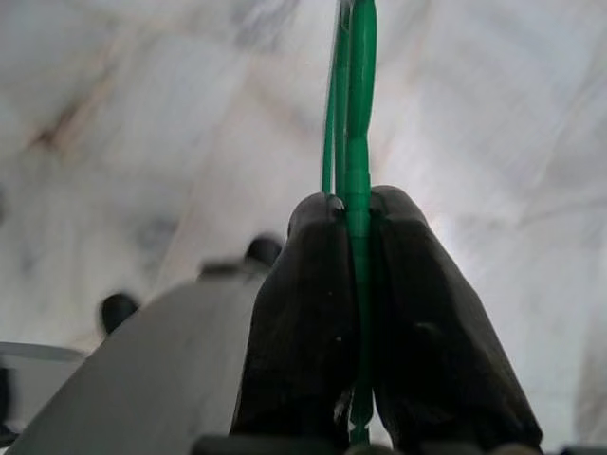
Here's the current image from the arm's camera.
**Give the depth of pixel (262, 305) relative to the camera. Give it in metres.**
Somewhere near 0.063 metres.

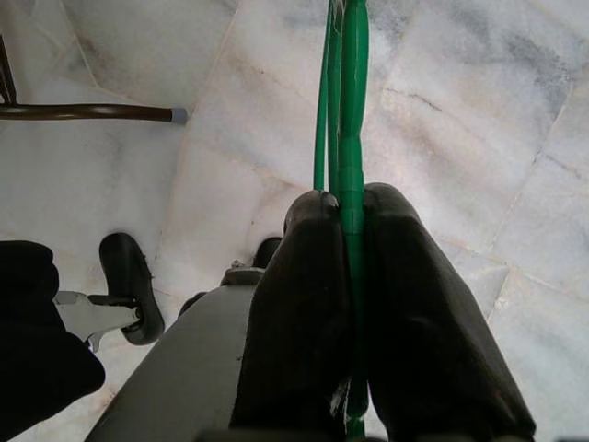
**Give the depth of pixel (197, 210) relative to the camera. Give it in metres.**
Somewhere near 0.605 metres.

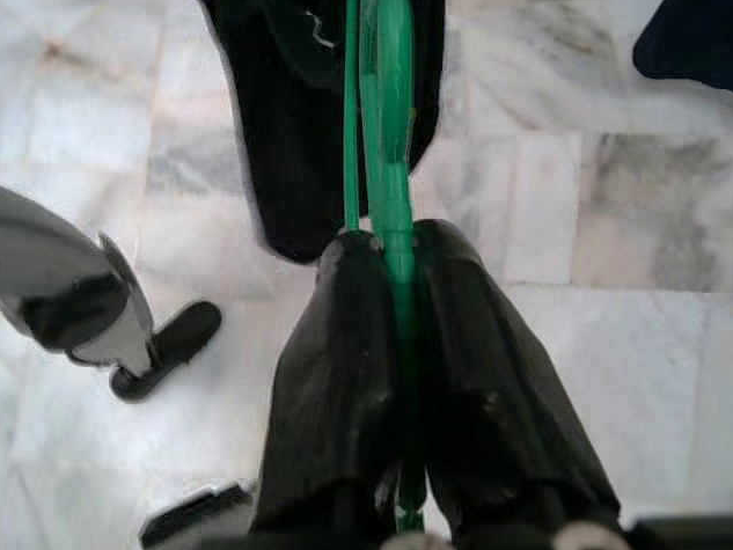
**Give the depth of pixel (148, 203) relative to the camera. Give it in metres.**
Somewhere near 0.784 metres.

